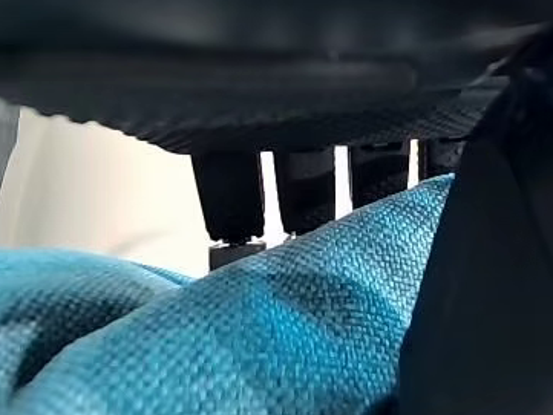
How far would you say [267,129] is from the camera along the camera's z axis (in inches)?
3.32

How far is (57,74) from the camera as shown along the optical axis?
69mm

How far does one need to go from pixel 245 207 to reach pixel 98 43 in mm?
72

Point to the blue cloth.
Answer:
[132, 398]

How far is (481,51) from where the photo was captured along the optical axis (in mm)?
59

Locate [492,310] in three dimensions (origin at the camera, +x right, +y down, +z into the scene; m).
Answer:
(0.031, 0.015, 0.063)

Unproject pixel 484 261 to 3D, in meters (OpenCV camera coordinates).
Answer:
(0.030, 0.008, 0.064)

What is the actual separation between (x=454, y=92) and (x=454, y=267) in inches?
1.07

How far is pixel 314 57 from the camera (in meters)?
0.062

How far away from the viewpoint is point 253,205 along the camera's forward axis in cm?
13.4

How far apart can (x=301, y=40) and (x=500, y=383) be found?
55 millimetres

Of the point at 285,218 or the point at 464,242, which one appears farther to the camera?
the point at 285,218

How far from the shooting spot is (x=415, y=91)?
0.068 metres

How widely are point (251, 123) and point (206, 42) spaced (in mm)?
19

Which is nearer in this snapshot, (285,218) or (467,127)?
(467,127)

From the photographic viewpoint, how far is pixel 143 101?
7.2cm

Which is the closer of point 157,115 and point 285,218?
point 157,115

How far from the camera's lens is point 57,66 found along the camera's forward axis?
0.068 meters
